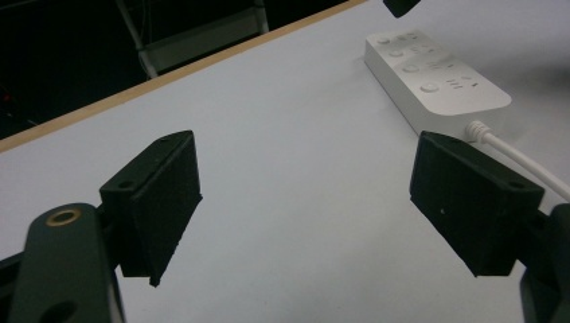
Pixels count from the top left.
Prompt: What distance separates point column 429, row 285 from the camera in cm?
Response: Roughly 15.8 cm

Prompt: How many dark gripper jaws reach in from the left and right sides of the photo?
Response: Two

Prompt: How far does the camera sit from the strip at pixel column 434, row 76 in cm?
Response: Roughly 27.1 cm

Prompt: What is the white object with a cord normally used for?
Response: It is used to plug several electrical devices into one power source.

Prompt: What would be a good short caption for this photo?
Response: A robot gripper held open over a white table with a white power strip on it.

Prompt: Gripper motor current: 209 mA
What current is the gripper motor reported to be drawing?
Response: The gripper motor is drawing 209 mA.

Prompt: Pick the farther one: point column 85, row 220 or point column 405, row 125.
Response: Point column 405, row 125

